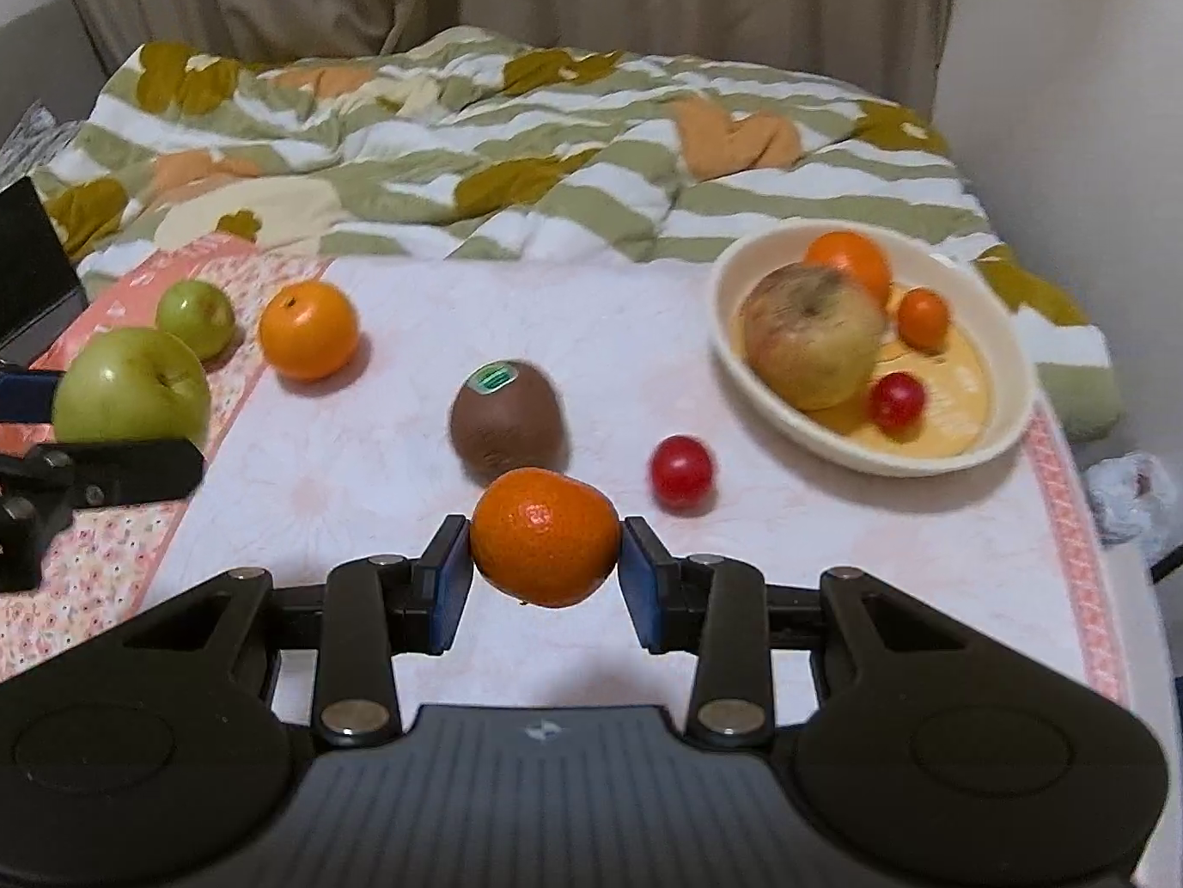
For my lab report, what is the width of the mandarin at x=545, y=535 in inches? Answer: roughly 1.3 inches
